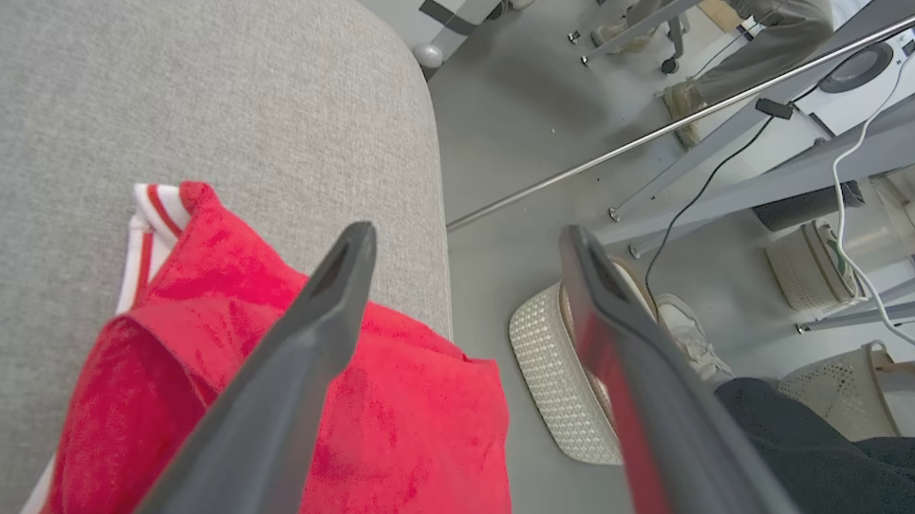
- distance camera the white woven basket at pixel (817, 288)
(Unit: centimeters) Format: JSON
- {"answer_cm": 157.1}
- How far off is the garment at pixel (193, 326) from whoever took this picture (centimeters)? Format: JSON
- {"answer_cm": 13.5}
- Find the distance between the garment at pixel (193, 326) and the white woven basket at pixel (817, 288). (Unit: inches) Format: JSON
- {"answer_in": 78.1}
